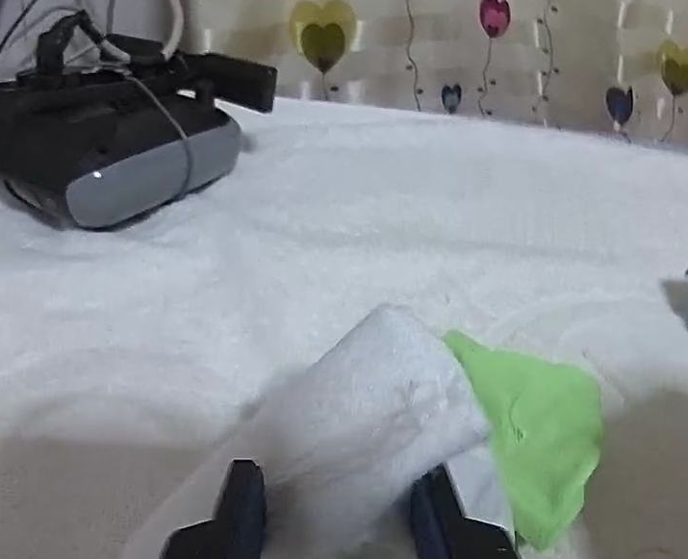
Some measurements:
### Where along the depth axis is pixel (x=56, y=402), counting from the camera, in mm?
Maybe 194 millimetres.

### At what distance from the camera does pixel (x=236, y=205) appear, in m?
Looks like 0.321 metres.

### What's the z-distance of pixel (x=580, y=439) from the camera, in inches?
Its depth is about 7.0 inches.

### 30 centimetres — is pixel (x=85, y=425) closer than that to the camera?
yes

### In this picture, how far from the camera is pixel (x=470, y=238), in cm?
31.5 centimetres or so.

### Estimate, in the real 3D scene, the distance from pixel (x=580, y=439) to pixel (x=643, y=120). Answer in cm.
Just about 62.9 centimetres.

